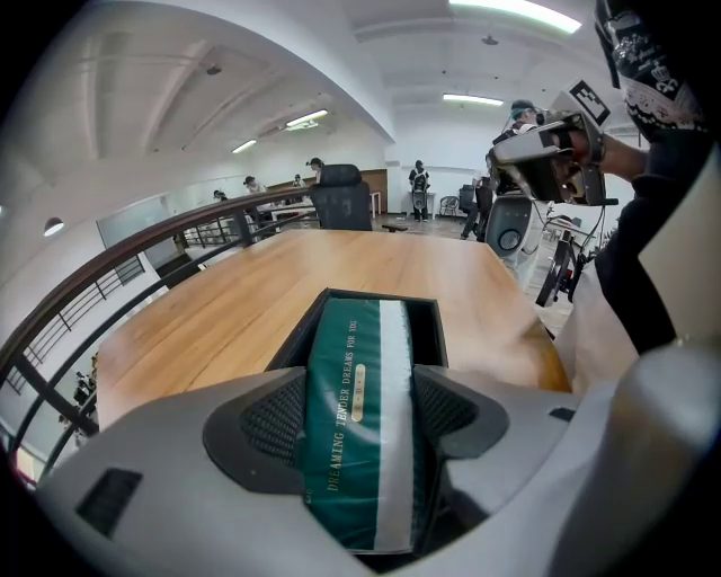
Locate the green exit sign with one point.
I can't answer that: there isn't a green exit sign in the photo.
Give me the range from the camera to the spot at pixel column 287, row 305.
31.2 cm
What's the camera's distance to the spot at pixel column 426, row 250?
53.0 cm
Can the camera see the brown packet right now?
No
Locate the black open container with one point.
column 419, row 318
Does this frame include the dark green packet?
Yes
